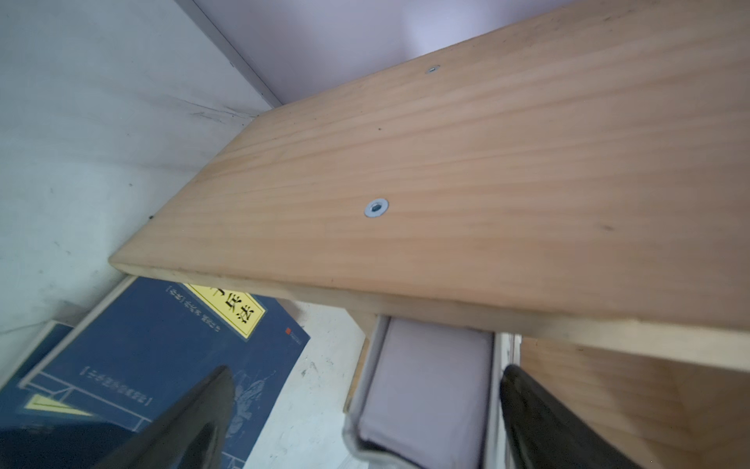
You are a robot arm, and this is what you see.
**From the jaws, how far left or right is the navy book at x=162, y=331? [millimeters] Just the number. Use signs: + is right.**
-153

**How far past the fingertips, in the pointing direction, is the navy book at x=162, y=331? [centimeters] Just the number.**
8.6

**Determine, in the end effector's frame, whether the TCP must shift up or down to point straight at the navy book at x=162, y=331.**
down

